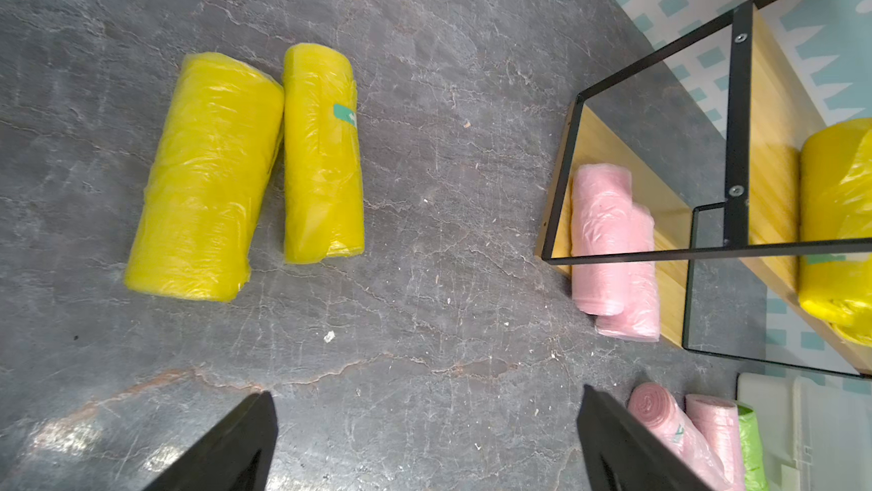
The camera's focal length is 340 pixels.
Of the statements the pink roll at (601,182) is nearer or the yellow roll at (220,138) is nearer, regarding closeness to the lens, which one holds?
the yellow roll is nearer

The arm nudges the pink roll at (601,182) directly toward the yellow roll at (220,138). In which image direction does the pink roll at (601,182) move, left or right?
left

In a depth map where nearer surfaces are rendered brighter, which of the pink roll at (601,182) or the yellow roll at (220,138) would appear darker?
the pink roll

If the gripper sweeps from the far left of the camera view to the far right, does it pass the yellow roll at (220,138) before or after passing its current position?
before

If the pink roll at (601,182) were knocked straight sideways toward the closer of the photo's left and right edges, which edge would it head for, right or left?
right

